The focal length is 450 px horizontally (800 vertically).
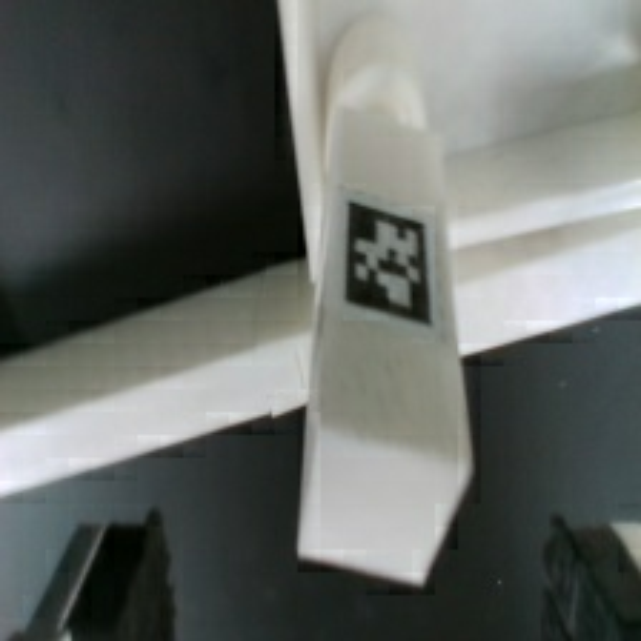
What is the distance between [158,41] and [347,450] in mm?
123

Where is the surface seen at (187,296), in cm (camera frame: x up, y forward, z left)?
(0.5, 20.6, 6.3)

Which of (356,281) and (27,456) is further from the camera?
(27,456)

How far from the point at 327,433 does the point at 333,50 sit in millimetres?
103

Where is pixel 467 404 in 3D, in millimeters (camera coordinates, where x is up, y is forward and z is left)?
(-25, 229, -72)

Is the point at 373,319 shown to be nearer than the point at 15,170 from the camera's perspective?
Yes

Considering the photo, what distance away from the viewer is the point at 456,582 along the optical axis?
28.2 cm

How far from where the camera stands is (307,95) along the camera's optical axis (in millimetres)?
142

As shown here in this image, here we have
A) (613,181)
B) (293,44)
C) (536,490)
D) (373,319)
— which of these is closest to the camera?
(373,319)

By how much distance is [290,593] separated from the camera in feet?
0.939

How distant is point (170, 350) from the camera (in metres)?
0.191

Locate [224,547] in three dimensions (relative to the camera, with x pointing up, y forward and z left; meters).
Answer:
(-0.078, 0.270, 0.060)

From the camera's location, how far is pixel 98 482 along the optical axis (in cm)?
24.8

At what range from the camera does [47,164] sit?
0.183 metres

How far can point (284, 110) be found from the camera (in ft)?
0.572

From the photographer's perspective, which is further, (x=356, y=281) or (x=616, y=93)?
(x=616, y=93)

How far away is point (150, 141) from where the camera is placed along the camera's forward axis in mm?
179

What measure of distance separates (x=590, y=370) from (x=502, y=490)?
0.059 m

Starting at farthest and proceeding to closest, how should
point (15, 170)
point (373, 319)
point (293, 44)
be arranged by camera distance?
point (15, 170) → point (293, 44) → point (373, 319)

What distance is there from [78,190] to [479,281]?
0.530 feet

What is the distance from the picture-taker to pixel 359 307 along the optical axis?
0.100m

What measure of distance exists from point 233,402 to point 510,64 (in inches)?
5.13
